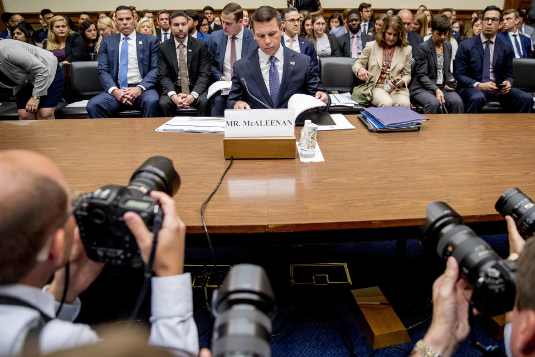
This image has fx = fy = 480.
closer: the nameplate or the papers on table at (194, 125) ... The nameplate.
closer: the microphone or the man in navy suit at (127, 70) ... The microphone.
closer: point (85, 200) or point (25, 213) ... Point (25, 213).
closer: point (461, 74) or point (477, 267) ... Point (477, 267).
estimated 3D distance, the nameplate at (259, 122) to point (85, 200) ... 0.82 m.
